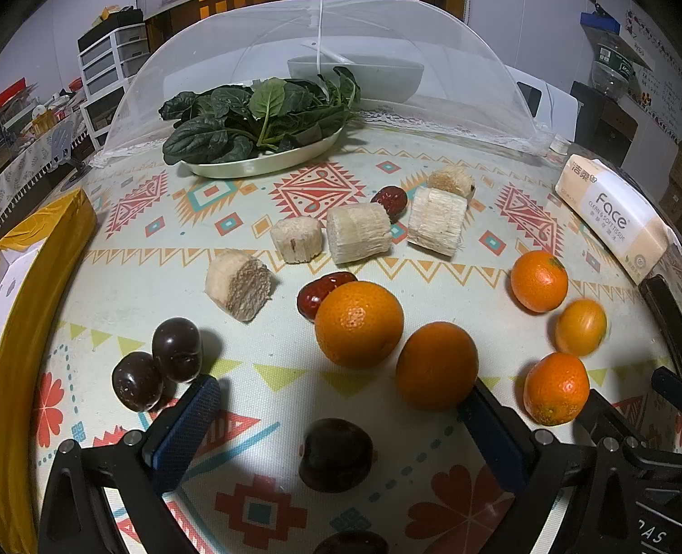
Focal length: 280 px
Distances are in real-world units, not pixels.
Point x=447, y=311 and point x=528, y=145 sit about 26.7 cm from each other.
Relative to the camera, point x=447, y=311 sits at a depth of 13.4 cm.
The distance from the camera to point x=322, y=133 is 21.0 cm.
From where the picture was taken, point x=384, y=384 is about 11.1 cm away.
